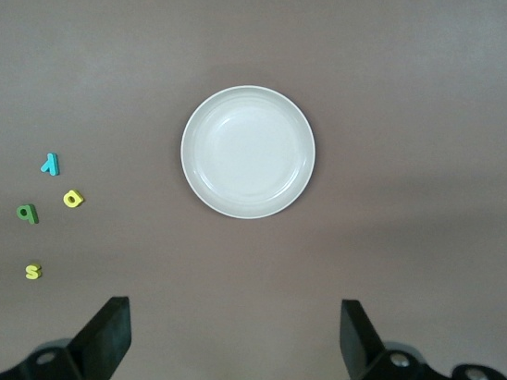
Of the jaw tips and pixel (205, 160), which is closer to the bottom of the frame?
The jaw tips
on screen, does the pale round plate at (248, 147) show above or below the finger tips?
Above
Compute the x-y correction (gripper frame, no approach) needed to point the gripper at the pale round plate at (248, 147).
Left: 7 mm, up: 60 mm
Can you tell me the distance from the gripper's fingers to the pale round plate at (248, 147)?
Approximately 401 mm
